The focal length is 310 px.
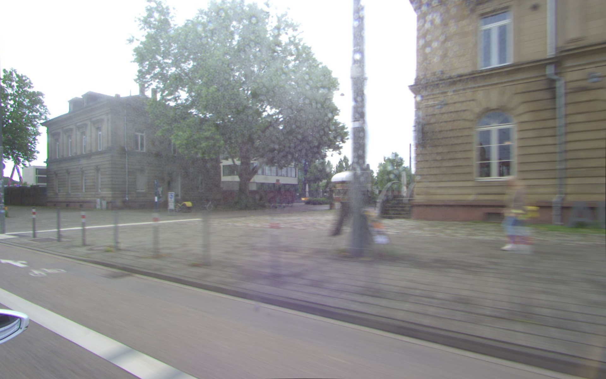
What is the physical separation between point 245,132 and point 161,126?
1151 cm

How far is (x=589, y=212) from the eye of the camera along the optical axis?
10052mm

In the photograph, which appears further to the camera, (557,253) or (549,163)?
(549,163)

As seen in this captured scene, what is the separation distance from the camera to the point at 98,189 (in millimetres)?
30719

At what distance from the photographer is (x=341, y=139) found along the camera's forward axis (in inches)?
1271

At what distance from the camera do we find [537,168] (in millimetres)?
11576

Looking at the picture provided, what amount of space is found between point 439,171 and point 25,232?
17.6 m

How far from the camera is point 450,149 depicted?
1323cm

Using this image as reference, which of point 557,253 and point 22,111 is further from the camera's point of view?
point 22,111

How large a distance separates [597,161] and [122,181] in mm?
33095

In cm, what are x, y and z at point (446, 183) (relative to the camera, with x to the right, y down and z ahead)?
(617, -51, 1338)

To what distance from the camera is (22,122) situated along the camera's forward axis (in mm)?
37368

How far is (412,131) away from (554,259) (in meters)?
8.66

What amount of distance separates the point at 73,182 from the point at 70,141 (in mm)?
4668

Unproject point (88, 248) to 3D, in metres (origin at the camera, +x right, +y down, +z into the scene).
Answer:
(-6.12, 1.46, 8.84)

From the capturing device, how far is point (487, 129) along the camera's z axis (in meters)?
12.7

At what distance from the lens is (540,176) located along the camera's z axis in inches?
454

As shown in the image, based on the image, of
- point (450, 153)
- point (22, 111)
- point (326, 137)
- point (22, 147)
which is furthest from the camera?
point (22, 147)

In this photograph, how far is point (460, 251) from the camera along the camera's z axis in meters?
7.34

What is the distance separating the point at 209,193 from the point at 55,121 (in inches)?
745

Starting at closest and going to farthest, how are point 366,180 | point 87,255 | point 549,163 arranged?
point 366,180, point 87,255, point 549,163

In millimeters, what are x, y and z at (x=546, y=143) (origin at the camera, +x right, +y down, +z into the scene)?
(8974, -1848, 11418)

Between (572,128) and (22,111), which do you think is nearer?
(572,128)
